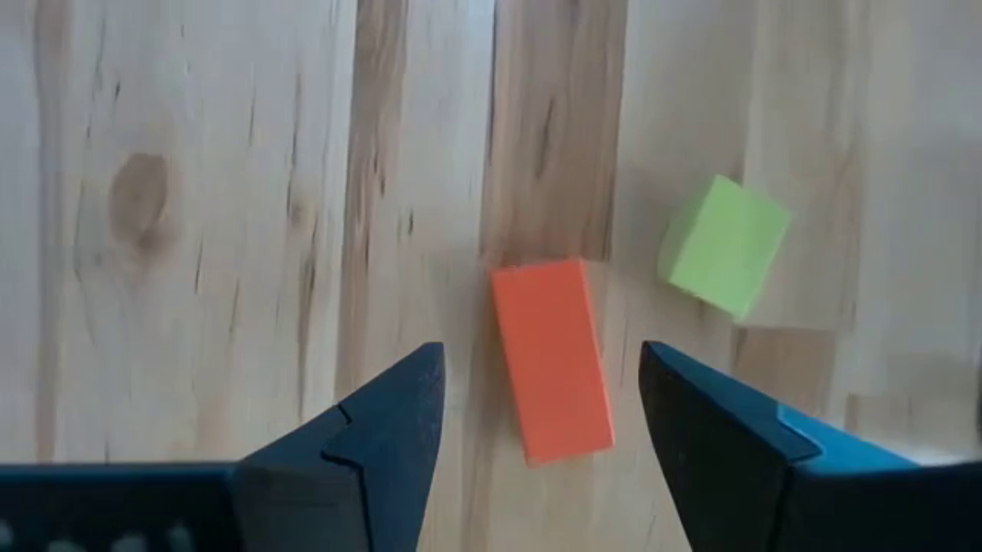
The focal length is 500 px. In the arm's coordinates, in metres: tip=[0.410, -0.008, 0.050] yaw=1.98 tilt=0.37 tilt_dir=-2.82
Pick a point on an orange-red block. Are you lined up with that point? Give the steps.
Orange-red block: at (543, 308)
Going straight down, the gripper lands at: (531, 341)
Offset right in the picture ≈ 0.003 m
Offset up in the picture ≈ 0.010 m
Picture right, in the arm's axes = (cos(yaw), sin(yaw)) = (cos(1.98), sin(1.98)) = (-0.398, 0.917)
Picture up, in the arm's axes = (-sin(yaw), cos(yaw)) = (-0.917, -0.398)
Move = offset right × picture right + offset up × picture up = 0.003 × (-0.398, 0.917) + 0.010 × (-0.917, -0.398) = (-0.010, -0.001) m
Goal = tip + move = (0.410, -0.008) + (-0.010, -0.001) = (0.400, -0.009) m
Distance to move = √((-0.010)² + (-0.001)²) = 0.010 m
Lined up (within 0.02 m)? 0.010 < 0.02, so yes
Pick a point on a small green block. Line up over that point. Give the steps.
Small green block: at (728, 229)
Going straight down, the gripper lands at: (531, 341)
Offset right in the picture ≈ 0.059 m
Offset up in the picture ≈ 0.035 m
Picture right, in the arm's axes = (cos(yaw), sin(yaw)) = (cos(1.98), sin(1.98)) = (-0.398, 0.917)
Picture up, in the arm's axes = (-sin(yaw), cos(yaw)) = (-0.917, -0.398)
Move = offset right × picture right + offset up × picture up = 0.059 × (-0.398, 0.917) + 0.035 × (-0.917, -0.398) = (-0.056, 0.040) m
Goal = tip + move = (0.410, -0.008) + (-0.056, 0.040) = (0.354, 0.032) m
Distance to move = √((-0.056)² + 0.040²) = 0.069 m
Lined up to begin with (within 0.02 m)? 0.069 ≥ 0.02, so no
